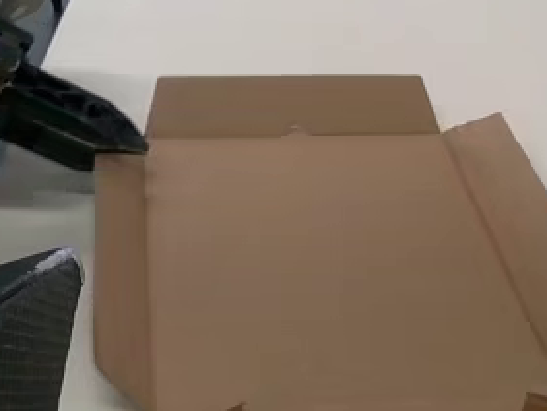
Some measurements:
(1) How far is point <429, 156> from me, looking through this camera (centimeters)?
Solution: approx. 45.6 cm
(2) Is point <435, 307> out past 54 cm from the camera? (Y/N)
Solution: N
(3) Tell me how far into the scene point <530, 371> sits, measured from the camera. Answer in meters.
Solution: approx. 0.349 m
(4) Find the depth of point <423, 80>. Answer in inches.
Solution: approx. 20.6 in
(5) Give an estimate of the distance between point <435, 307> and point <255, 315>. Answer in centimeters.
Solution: approx. 8.9 cm
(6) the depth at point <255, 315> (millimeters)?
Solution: approx. 359 mm
